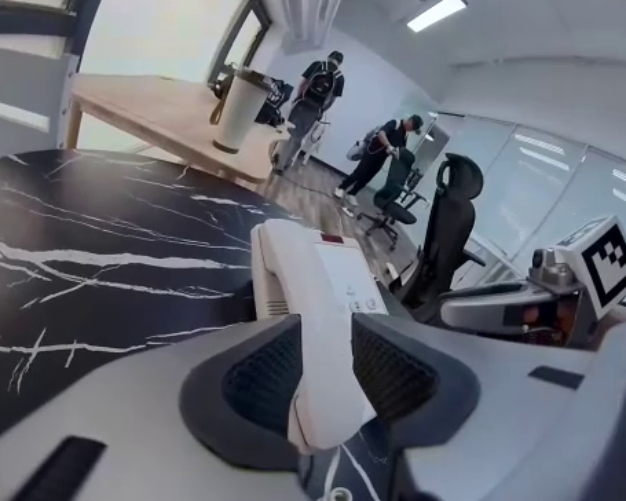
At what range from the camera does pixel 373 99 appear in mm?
3281

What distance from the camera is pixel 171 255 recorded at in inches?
8.53

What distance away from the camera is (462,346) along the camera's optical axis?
2.59 inches

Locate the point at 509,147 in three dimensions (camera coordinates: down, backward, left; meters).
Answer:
(-1.254, -1.858, -2.613)

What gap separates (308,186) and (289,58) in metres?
2.561

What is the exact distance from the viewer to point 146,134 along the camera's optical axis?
0.336 m

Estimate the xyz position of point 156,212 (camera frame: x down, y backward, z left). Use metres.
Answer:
(-0.044, -0.243, 0.212)

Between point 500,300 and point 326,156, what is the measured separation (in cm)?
441.5

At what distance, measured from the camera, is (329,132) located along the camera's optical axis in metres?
3.722

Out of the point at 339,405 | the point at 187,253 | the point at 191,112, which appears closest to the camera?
the point at 339,405

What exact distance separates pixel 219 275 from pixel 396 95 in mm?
4618

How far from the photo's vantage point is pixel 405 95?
3194 millimetres

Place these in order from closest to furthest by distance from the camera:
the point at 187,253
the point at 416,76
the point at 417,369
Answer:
the point at 417,369
the point at 187,253
the point at 416,76

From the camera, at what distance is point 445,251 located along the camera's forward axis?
2.562ft

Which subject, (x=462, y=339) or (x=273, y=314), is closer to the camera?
(x=462, y=339)

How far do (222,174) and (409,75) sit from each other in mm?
4584

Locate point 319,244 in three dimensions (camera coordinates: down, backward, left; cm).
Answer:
(-0.7, -25.3, -0.8)

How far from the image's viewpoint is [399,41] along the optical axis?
8.207 ft

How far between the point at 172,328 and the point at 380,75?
4.600m

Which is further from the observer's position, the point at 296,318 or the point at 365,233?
the point at 365,233

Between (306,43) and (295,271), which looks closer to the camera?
(295,271)

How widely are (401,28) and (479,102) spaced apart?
205.6 centimetres

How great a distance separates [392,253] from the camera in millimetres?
2496
